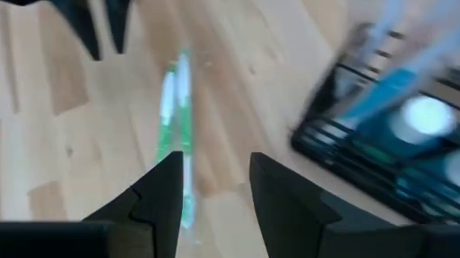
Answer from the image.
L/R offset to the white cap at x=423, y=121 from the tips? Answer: right by 12.0 centimetres
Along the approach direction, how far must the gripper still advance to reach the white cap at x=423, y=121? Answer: 5.4 centimetres
